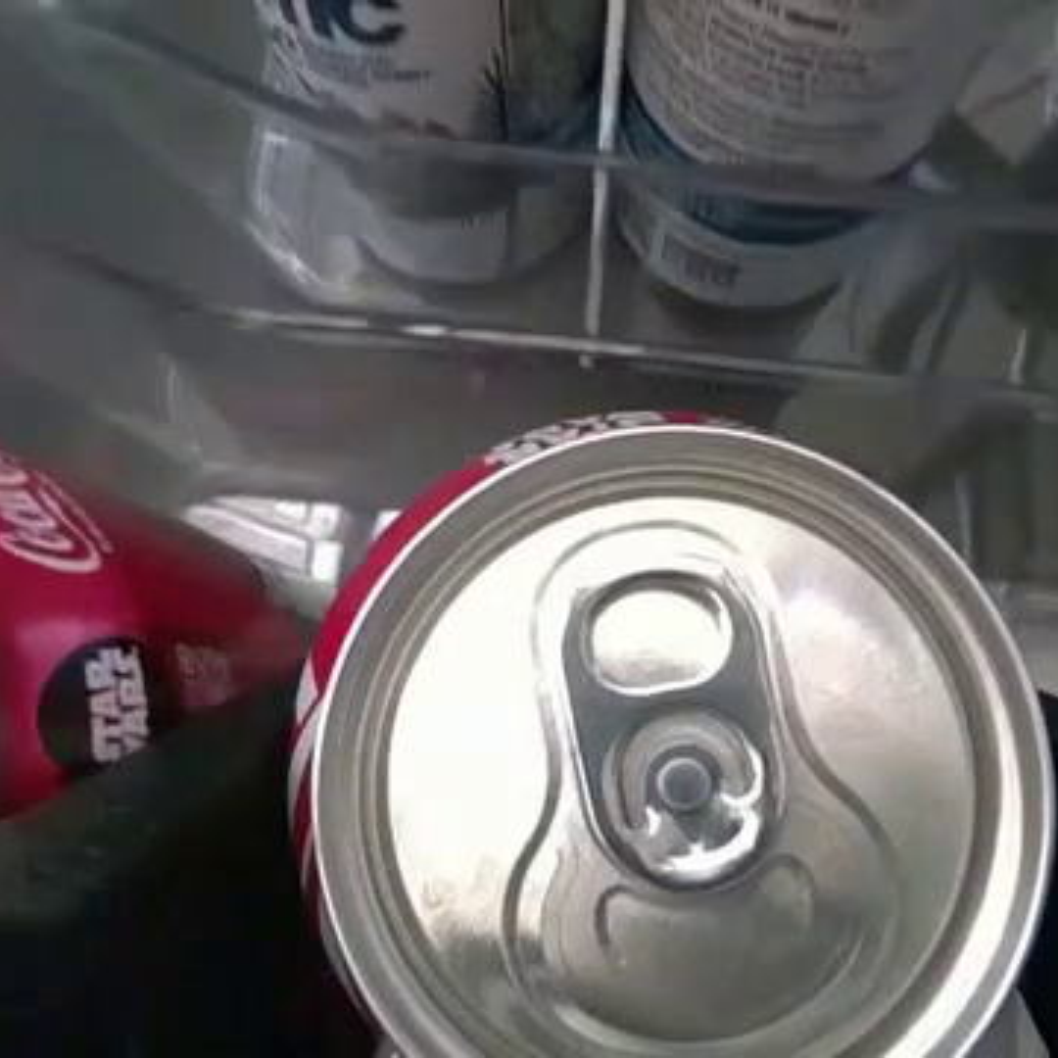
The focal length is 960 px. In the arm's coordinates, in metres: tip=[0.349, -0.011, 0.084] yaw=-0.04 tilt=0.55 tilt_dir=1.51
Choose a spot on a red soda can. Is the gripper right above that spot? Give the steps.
Red soda can: pixel (674, 777)
Going straight down, the gripper lands at: (652, 704)
Error right in the image ≈ -0.002 m
Error up in the image ≈ -0.007 m
Image right, in the arm's axes = (cos(yaw), sin(yaw)) = (cos(-0.04), sin(-0.04)) = (0.999, -0.040)
Image up, in the arm's axes = (-sin(yaw), cos(yaw)) = (0.040, 0.999)
Move = error right * image right + error up * image up = -0.002 * (0.999, -0.040) + (-0.007) * (0.040, 0.999) = (-0.002, -0.007) m
Target = tip + move = (0.349, -0.011) + (-0.002, -0.007) = (0.347, -0.018) m
Distance to move = sqrt((-0.002)^2 + (-0.007)^2) = 0.007 m
Lined up (within 0.02 m)? 0.007 < 0.02, so yes
